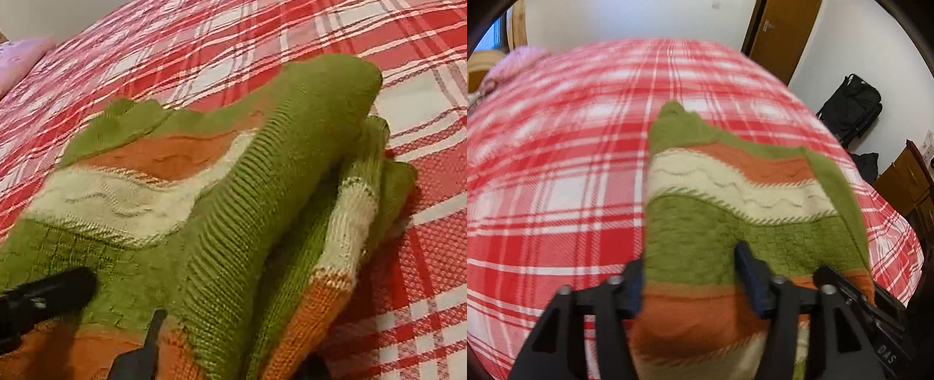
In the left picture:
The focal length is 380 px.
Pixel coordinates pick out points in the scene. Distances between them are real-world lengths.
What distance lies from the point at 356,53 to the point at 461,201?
16.5 cm

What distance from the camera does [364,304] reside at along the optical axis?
0.136 metres

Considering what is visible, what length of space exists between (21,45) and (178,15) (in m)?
1.312

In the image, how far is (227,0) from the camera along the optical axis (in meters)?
0.551

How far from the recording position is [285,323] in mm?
95

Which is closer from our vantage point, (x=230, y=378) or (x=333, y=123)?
(x=230, y=378)

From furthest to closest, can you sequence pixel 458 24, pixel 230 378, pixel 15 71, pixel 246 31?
pixel 15 71, pixel 246 31, pixel 458 24, pixel 230 378

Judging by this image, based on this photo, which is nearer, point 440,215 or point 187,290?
point 187,290

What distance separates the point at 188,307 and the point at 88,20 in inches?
99.71

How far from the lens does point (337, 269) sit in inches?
3.81

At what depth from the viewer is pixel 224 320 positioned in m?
0.090

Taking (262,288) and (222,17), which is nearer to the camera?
(262,288)

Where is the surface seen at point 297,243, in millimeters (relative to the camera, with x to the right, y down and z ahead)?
(19, 15, 110)

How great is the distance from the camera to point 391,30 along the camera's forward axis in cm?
26.9

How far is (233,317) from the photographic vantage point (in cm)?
9.1

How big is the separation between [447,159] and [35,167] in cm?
43.2

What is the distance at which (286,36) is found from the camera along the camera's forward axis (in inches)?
13.84

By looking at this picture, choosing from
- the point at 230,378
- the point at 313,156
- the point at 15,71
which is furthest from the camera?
the point at 15,71

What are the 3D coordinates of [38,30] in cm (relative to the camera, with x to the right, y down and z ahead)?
(-128.6, -110.6, 215.5)

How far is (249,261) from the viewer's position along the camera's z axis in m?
0.098

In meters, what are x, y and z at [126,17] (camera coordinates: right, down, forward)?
(-0.276, -0.460, 0.903)

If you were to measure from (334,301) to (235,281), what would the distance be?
26 mm

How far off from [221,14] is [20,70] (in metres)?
1.252
